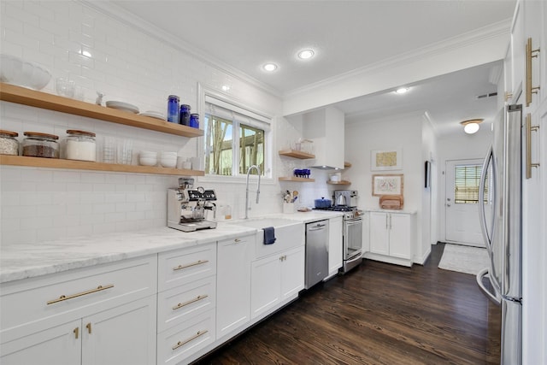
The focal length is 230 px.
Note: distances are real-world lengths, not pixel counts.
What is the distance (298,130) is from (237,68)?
4.92 ft

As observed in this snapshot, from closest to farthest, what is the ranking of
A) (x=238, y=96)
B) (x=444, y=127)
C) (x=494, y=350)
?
(x=494, y=350) < (x=238, y=96) < (x=444, y=127)

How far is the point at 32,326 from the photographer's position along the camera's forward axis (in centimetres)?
105

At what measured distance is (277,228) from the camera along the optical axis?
2367 millimetres

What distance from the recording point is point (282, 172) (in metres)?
3.51

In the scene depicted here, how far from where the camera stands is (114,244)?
1483 mm

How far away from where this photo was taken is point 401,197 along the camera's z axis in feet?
14.2

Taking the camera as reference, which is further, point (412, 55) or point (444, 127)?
point (444, 127)

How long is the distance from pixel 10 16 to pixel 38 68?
409mm

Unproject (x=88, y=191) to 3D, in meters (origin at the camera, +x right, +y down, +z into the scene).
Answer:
(-1.36, 0.06, 1.73)

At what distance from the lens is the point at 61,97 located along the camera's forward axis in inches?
57.5

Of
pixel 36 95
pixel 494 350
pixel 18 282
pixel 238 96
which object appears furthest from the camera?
pixel 238 96

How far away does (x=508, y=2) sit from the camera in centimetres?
176

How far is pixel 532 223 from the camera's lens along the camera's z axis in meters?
1.14

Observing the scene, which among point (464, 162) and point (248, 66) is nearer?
point (248, 66)

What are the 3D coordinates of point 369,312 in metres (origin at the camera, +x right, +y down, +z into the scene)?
(1.01, 1.37, 2.48)

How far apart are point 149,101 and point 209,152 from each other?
0.81m

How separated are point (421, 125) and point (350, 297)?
3.26 metres

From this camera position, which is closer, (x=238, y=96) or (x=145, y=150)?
(x=145, y=150)

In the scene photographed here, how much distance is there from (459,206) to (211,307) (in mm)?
6610

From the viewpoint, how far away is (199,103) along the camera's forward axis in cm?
248

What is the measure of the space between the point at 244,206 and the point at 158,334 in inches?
64.4

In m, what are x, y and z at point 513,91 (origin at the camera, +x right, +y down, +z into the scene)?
(1.68, -0.64, 1.65)
